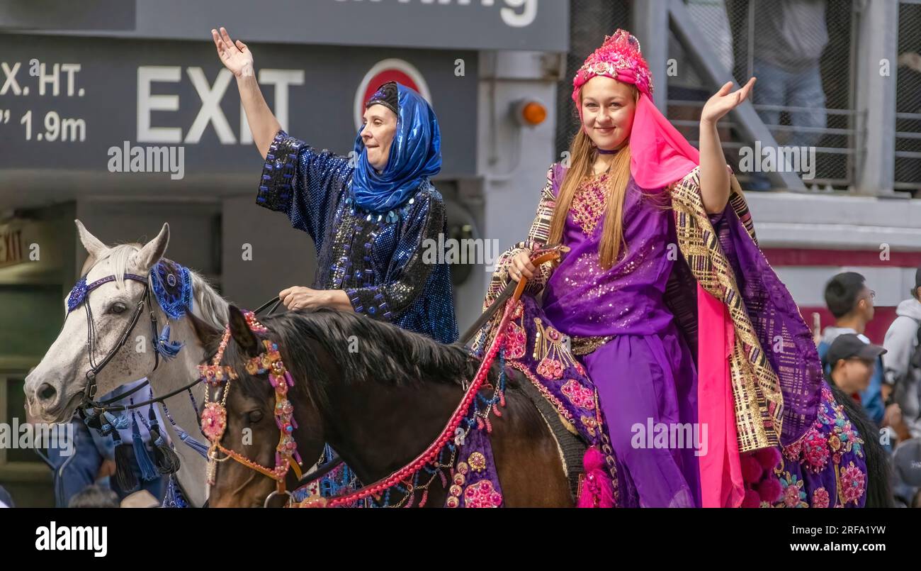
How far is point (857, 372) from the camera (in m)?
12.23
